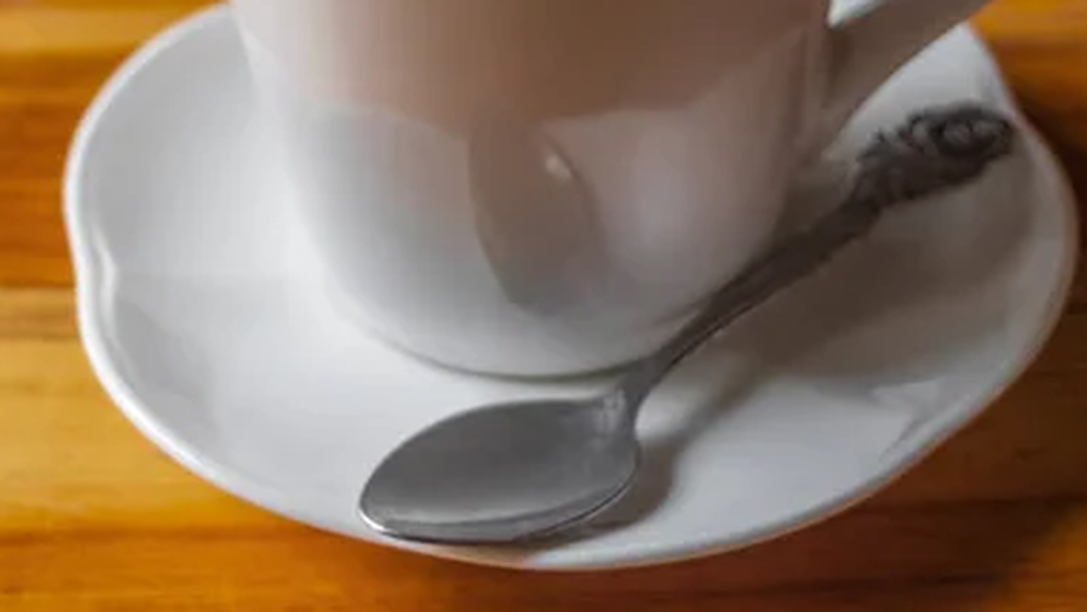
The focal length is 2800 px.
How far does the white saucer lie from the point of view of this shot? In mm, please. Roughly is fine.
371 millimetres
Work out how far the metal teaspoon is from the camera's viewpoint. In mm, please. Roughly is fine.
367 millimetres
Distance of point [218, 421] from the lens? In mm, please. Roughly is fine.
369 millimetres
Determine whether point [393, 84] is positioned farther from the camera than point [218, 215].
no
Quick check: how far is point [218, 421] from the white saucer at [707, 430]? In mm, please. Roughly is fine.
65 millimetres
